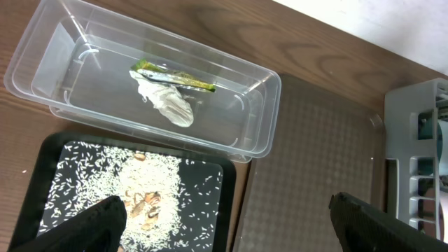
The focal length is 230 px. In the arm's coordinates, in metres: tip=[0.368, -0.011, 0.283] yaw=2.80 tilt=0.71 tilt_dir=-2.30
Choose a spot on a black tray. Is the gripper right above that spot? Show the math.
Black tray: at (31, 212)
Going straight down, the gripper lands at: (168, 179)
Error right in the picture ≈ -0.176 m
Error up in the picture ≈ -0.043 m
Picture right, in the arm's axes = (cos(yaw), sin(yaw)) = (cos(2.80), sin(2.80)) = (-0.942, 0.335)
Picture up, in the arm's axes = (-sin(yaw), cos(yaw)) = (-0.335, -0.942)
Move = error right × picture right + error up × picture up = -0.176 × (-0.942, 0.335) + (-0.043) × (-0.335, -0.942) = (0.180, -0.018) m
Target = tip + move = (0.368, -0.011) + (0.180, -0.018) = (0.548, -0.029) m
Length of the move = √(0.180² + (-0.018)²) = 0.181 m
Lined up (within 0.02 m)? 0.181 ≥ 0.02, so no
